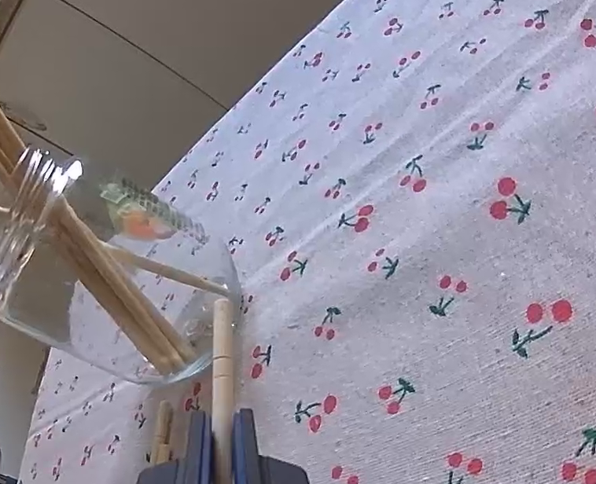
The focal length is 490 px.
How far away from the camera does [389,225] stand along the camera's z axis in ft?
0.585

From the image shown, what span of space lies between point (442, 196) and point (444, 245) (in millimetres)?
21

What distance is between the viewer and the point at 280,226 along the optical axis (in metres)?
0.239

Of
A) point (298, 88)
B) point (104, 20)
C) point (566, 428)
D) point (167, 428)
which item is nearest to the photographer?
point (566, 428)

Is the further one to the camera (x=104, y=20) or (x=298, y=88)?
(x=104, y=20)

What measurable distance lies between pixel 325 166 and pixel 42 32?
0.946m

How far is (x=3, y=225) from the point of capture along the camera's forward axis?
159 mm

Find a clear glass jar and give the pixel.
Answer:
(93, 285)

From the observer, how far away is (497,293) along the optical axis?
5.11 inches

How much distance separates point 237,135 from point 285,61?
0.216ft

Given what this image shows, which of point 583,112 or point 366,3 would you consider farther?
point 366,3

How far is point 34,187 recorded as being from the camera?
167 millimetres

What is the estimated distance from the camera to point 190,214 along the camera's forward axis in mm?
334

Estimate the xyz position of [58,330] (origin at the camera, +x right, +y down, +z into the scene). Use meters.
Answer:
(-0.104, 0.037, 0.190)

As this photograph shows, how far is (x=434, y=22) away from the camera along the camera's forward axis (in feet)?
0.732

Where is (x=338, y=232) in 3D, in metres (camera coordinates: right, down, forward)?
(0.017, -0.004, 0.198)

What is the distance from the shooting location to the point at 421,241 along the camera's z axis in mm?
161

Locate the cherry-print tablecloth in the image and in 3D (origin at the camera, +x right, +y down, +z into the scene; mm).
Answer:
(574, 221), at (78, -8, 121)

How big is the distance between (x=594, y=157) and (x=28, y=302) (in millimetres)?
213
